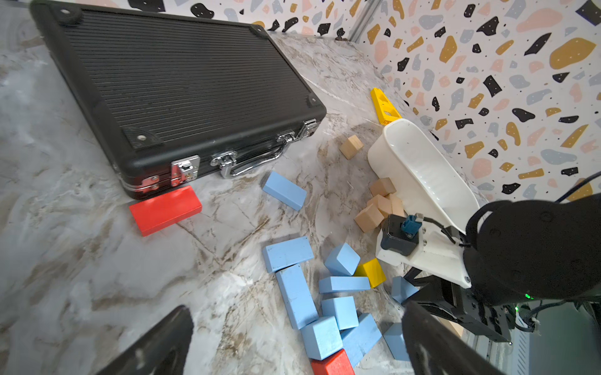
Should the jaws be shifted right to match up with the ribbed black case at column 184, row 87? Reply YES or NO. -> NO
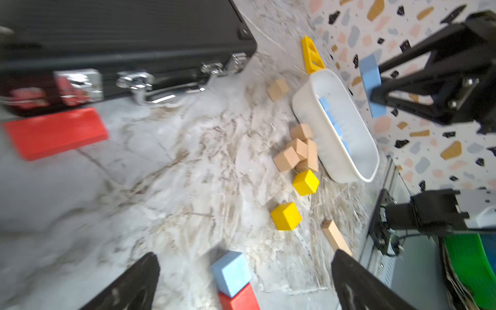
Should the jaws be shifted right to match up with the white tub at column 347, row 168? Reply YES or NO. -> YES
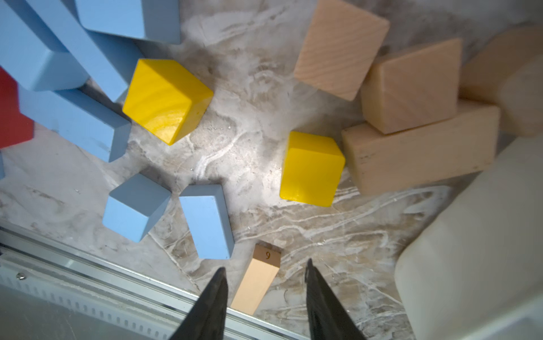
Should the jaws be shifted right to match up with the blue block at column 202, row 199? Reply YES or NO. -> NO
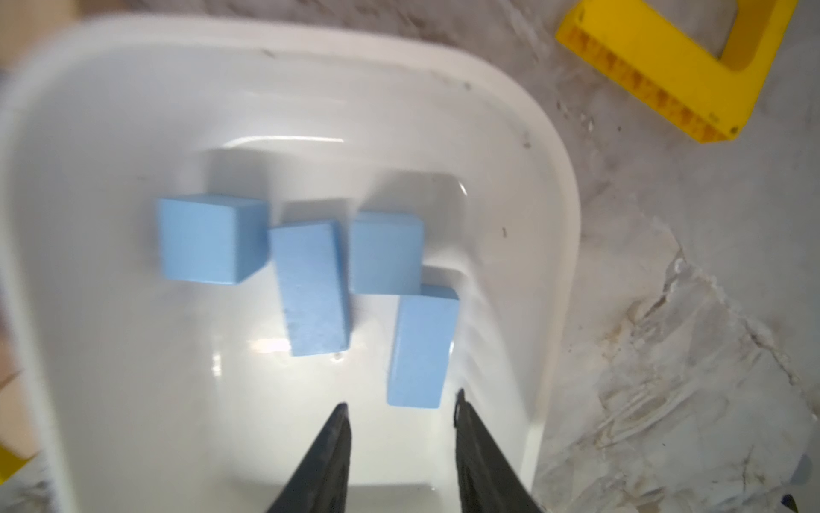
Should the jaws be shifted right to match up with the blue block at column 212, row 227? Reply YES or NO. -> NO
